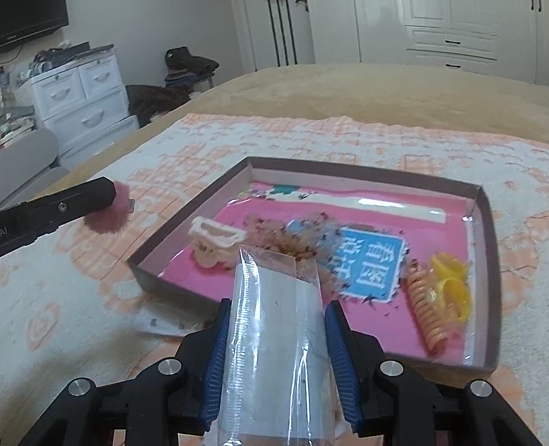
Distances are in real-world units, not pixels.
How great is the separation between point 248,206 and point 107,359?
236mm

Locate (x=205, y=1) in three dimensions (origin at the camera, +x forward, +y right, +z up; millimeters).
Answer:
(2352, -676, 2144)

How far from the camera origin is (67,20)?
3.750ft

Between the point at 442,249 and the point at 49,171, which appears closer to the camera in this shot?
the point at 442,249

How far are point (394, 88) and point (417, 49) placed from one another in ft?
5.60

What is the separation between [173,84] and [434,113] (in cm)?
202.5

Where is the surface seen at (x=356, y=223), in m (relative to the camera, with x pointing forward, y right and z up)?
(0.316, 0.087, 0.000)

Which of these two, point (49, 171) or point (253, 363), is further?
point (49, 171)

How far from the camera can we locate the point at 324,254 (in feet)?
0.83

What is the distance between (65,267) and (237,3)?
135.24 inches

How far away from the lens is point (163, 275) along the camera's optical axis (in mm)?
291

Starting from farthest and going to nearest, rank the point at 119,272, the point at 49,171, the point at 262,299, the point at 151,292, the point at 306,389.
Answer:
the point at 49,171 → the point at 119,272 → the point at 151,292 → the point at 262,299 → the point at 306,389

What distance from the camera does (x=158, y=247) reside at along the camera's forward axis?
0.956ft

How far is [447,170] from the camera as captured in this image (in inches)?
14.53

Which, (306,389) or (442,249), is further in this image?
(442,249)

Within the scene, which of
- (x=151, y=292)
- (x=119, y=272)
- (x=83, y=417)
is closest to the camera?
(x=83, y=417)

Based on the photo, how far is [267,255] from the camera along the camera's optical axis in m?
0.13

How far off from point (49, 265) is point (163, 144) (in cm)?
38.3

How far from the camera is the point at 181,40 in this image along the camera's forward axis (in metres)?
2.21

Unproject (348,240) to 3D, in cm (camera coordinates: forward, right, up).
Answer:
(29.1, 7.1, -1.7)

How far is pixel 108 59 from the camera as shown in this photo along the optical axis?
4.258 ft

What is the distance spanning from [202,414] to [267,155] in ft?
1.49

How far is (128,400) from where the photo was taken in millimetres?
65
